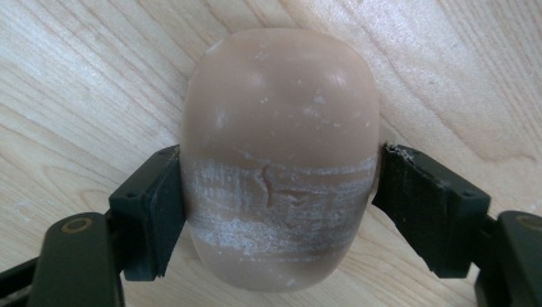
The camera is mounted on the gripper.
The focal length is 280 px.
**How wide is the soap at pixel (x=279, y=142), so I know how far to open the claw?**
5.5 cm

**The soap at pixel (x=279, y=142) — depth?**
6.8 cm

